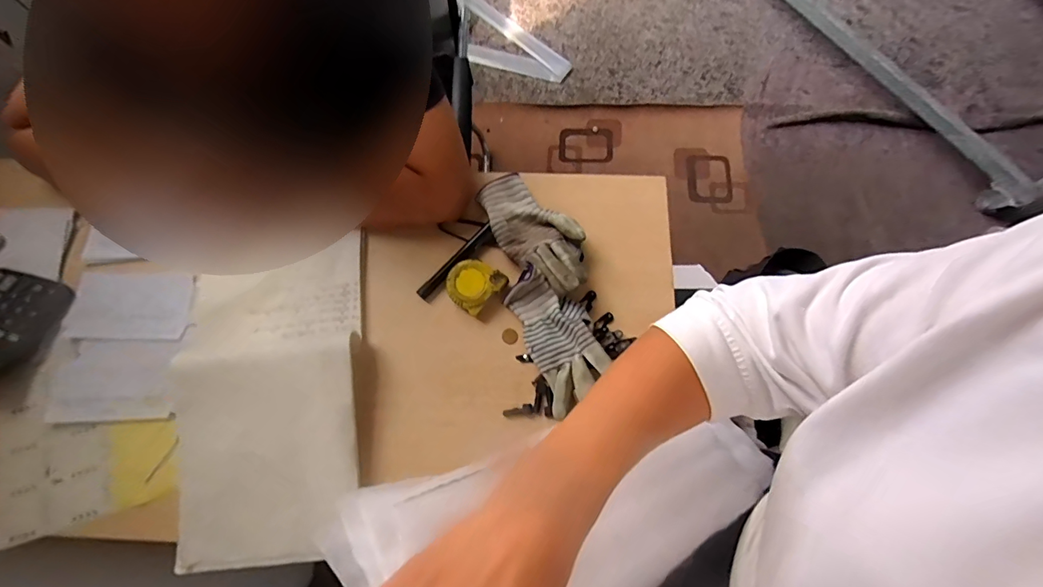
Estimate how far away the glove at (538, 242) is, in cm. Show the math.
Opposite edges: (479, 189), (587, 276)
Actual size ≈ 18.2 cm
Size in the image = √((587 - 479)² + (276 - 189)²) = 139 px
Focal length ≈ 460 px
Depth = focal length × actual size / size in the image = 460 × 18.2 / 139 = 60.2 cm
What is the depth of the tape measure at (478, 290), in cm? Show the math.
Opposite edges: (490, 265), (454, 303)
Actual size ≈ 6.7 cm
Size in the image = √((490 - 454)² + (303 - 265)²) = 52 px
Depth = focal length × actual size / size in the image = 460 × 6.7 / 52 = 59.3 cm
